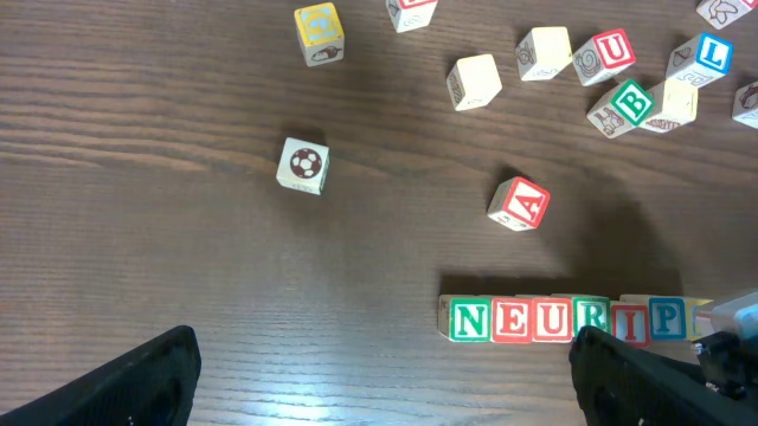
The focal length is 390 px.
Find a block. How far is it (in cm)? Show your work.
Position in the image: (543, 49)
Edge pixels: (517, 55), (571, 51)
Size in pixels = sqrt((571 - 517)^2 + (55 - 51)^2) = 54 px
True size: about 4.1 cm
Depth = focal length * true size / size in pixels = 390 * 4.1 / 54 = 29.6 cm
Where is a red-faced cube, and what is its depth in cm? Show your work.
Position in the image: (522, 199)
Edge pixels: (508, 227), (530, 183)
Size in pixels = sqrt((530 - 508)^2 + (227 - 183)^2) = 49 px
True size: about 3.7 cm
Depth = focal length * true size / size in pixels = 390 * 3.7 / 49 = 29.4 cm
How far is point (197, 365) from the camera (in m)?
0.099
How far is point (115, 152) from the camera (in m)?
0.279
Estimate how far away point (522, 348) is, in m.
0.296
